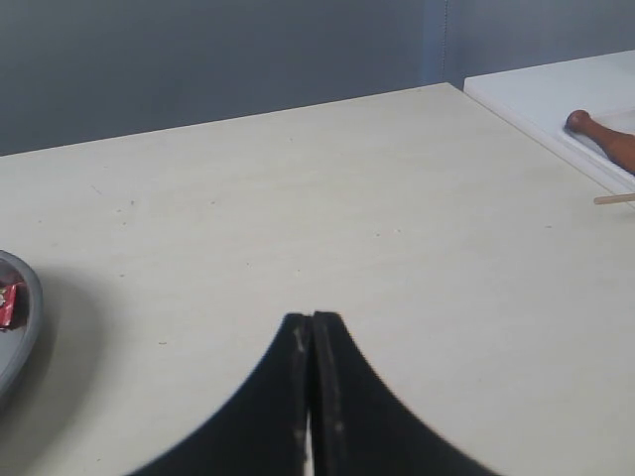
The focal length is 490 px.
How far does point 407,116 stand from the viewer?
0.631 meters

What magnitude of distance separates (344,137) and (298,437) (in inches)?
21.46

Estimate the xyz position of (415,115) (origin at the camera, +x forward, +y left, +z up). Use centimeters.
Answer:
(63.2, -12.8, 13.1)

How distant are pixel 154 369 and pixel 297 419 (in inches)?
11.31

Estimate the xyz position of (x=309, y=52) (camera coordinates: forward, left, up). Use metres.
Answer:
(0.838, 0.012, 0.282)

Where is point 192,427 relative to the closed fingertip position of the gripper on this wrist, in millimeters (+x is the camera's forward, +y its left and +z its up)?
(173, 73, -93)

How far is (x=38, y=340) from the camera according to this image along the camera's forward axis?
359 millimetres

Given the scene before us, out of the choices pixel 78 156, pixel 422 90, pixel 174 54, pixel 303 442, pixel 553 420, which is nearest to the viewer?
pixel 303 442

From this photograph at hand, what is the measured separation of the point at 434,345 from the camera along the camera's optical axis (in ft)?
1.079

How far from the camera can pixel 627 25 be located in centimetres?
92.8

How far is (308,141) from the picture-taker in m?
0.593

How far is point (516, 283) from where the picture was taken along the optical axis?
371 mm

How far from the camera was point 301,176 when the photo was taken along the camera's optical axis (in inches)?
20.71

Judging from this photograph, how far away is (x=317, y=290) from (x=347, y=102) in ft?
1.224

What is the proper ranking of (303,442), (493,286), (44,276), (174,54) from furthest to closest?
(174,54) > (44,276) > (493,286) > (303,442)

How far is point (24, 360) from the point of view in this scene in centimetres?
30.0

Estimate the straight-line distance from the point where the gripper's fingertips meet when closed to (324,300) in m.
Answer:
0.252

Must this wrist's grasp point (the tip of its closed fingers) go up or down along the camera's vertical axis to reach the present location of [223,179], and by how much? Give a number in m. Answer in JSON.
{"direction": "up", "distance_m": 0.073}

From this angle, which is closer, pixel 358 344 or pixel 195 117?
pixel 358 344

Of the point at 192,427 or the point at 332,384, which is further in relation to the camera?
the point at 192,427

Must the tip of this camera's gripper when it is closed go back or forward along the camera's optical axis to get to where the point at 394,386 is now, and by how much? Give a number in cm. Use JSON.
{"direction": "forward", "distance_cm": 18.5}

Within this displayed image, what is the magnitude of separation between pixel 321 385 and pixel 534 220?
1.298ft

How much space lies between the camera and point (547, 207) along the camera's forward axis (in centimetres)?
44.6

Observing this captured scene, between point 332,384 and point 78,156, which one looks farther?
point 78,156

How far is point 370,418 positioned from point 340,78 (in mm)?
857

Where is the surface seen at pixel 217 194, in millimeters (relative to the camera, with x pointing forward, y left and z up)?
(507, 102, 23)

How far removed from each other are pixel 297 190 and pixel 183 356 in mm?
218
